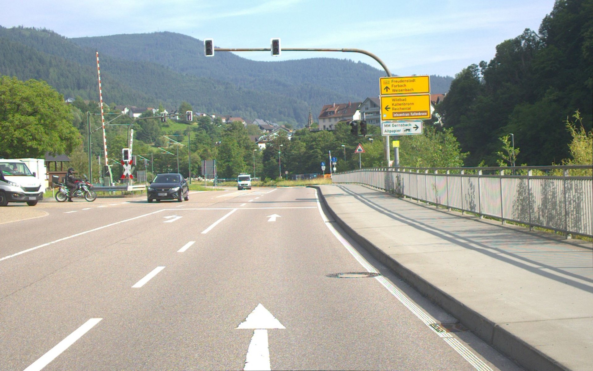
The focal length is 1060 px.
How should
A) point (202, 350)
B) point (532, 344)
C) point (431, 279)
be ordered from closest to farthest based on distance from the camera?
point (532, 344) → point (202, 350) → point (431, 279)

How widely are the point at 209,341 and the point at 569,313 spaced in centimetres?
335

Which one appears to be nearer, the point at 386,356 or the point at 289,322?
the point at 386,356

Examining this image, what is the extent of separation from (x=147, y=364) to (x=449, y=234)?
44.9 feet

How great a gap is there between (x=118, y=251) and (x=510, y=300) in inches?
434

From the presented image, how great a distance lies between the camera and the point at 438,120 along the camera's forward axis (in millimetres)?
46650

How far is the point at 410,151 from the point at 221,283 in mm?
34623

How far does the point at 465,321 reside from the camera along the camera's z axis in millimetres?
10431

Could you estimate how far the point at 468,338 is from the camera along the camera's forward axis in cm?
981

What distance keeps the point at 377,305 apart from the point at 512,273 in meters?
2.18

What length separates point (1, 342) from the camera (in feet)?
31.2

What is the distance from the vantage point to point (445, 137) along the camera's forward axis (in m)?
47.9

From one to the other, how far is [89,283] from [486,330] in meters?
6.94

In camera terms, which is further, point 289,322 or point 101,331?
point 289,322

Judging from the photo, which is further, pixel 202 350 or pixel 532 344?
pixel 202 350

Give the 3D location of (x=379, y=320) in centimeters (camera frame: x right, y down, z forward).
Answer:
(88, 142, 1096)

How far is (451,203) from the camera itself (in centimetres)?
3041

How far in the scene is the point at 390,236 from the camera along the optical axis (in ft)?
71.2

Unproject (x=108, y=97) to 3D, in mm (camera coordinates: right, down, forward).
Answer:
(-11540, -5197, 65675)

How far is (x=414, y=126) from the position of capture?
46738mm

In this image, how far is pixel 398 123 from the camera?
46.8 metres

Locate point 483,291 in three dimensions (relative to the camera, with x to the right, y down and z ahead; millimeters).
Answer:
(2120, 1224, 11898)

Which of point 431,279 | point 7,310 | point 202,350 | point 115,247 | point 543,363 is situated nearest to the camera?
point 543,363
